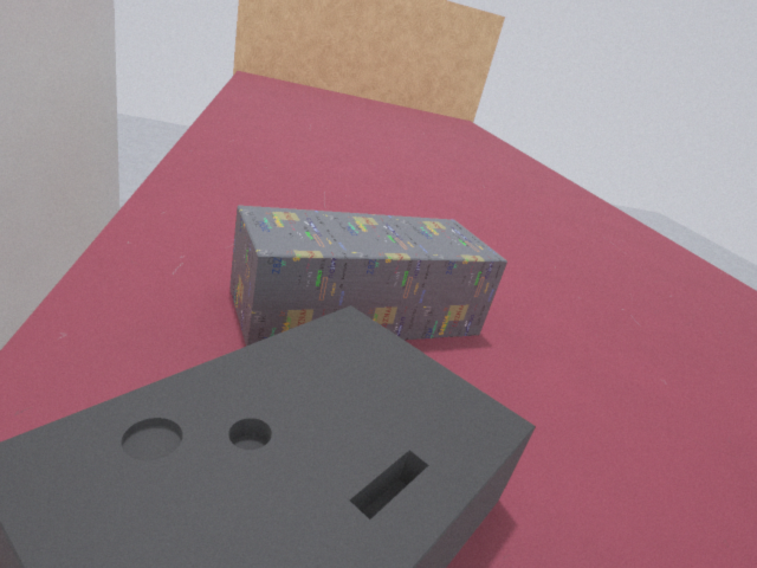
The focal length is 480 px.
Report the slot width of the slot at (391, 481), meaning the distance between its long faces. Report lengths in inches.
0.3 inches.
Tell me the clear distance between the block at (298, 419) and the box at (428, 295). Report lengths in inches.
1.1 inches.
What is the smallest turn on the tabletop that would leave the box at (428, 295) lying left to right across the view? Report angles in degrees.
23°.
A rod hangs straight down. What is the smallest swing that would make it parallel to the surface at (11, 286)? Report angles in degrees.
0°.
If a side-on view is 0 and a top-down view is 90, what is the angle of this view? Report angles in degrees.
27°.
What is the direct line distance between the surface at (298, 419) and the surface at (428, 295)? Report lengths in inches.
6.1 inches.
